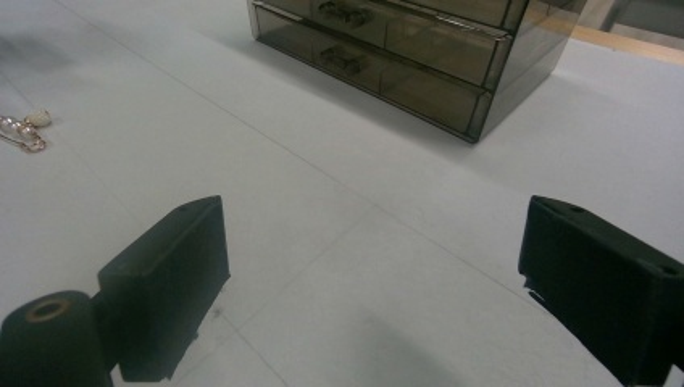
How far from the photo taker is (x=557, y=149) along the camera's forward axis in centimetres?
22.2

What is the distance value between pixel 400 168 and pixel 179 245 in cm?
15.6

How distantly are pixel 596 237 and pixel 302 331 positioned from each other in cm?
11.1

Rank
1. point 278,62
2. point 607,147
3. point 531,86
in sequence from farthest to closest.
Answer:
1. point 278,62
2. point 531,86
3. point 607,147

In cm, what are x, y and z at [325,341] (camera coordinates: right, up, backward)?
(-0.7, -6.0, -14.2)

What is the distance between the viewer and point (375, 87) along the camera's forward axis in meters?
0.26

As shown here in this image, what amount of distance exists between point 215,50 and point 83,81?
108 millimetres

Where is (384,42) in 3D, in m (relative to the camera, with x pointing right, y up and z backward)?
(0.028, 0.099, -0.230)

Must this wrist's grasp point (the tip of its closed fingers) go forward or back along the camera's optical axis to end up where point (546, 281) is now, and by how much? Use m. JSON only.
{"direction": "back", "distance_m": 0.025}

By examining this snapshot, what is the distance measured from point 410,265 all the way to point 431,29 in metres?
0.14

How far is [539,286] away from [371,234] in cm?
9.5

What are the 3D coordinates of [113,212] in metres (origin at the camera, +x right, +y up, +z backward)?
(-0.122, -0.010, -0.187)

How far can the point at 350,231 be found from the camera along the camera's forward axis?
17.8 cm

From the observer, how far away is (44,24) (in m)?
0.35

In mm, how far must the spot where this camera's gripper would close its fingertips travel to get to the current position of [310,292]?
62

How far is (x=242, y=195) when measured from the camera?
0.20m

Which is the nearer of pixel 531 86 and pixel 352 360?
pixel 352 360

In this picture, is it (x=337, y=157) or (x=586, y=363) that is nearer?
(x=586, y=363)

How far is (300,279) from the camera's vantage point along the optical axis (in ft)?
0.53

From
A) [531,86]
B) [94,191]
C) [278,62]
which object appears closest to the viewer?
[94,191]

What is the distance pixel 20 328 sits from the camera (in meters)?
0.05

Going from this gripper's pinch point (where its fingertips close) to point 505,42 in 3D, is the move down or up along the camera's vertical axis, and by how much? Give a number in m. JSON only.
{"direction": "up", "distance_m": 0.083}

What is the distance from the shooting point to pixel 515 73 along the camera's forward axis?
0.21 metres

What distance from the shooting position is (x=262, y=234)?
177 mm

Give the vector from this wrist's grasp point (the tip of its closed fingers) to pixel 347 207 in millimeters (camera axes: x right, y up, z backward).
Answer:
(-6, -1, -77)

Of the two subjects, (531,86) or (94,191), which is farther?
(531,86)

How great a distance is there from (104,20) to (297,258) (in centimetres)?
35.9
